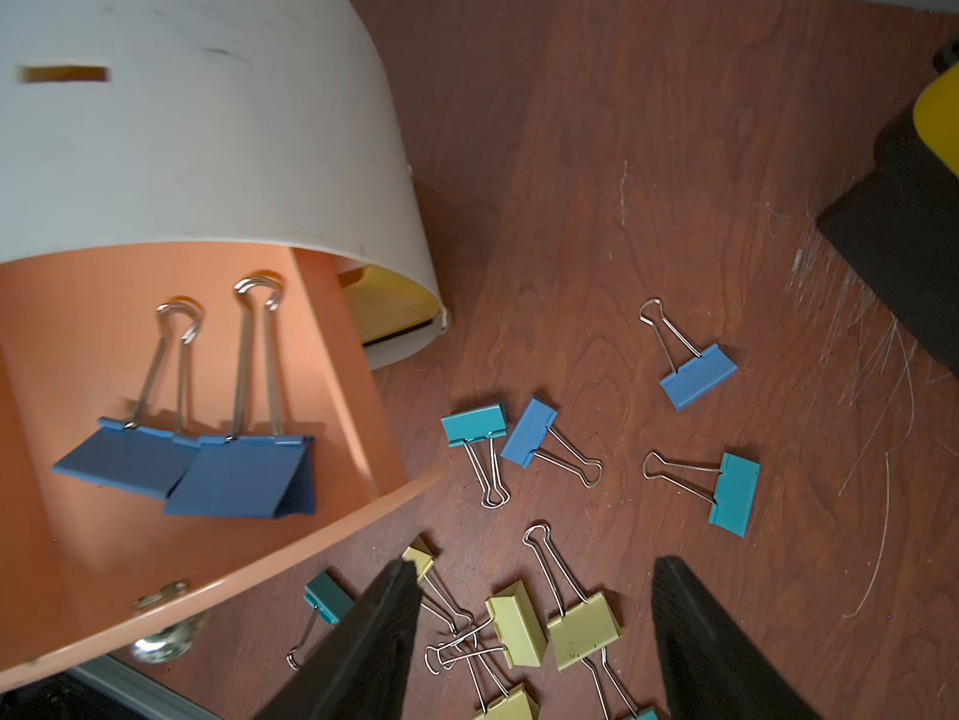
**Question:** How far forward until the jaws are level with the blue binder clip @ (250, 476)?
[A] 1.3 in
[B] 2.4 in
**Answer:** [B]

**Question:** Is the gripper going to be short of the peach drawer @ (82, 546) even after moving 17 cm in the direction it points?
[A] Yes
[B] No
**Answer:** [B]

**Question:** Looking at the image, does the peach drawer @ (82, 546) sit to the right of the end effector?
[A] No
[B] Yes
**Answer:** [A]

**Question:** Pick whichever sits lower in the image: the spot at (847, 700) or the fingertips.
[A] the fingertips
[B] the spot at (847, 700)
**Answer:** [B]

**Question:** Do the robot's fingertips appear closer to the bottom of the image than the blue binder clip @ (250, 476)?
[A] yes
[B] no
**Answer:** [A]

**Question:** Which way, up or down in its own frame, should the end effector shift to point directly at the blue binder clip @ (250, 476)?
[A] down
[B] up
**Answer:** [A]

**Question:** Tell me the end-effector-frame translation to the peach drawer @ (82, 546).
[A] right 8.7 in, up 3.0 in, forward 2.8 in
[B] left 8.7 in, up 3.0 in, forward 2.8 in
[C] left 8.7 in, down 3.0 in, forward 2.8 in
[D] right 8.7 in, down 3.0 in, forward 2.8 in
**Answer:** [C]

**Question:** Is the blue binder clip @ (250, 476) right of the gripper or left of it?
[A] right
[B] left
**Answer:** [B]

